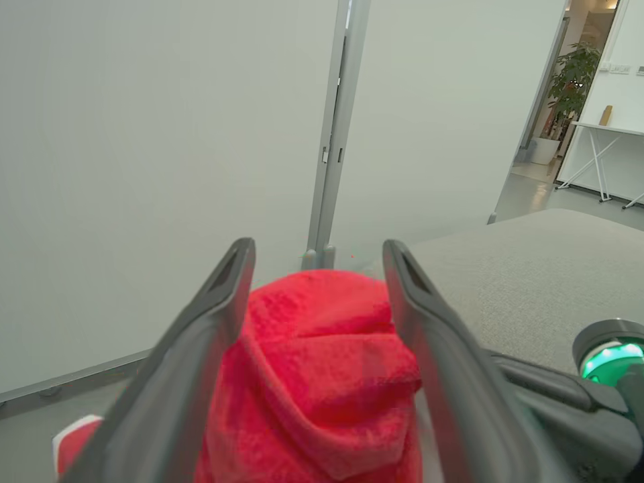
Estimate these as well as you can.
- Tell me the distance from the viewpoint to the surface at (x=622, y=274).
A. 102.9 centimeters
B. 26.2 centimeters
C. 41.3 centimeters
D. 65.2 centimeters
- D. 65.2 centimeters
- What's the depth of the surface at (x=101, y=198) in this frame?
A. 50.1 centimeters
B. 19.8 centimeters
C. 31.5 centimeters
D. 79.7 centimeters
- A. 50.1 centimeters
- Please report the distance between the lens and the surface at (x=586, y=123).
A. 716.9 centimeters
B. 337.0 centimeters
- B. 337.0 centimeters
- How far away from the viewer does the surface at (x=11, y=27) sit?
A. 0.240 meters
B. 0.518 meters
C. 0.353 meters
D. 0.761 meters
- C. 0.353 meters
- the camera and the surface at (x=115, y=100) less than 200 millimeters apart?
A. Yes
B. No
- B. No
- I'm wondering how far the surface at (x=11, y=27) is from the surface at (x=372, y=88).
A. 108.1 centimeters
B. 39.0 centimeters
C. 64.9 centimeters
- C. 64.9 centimeters
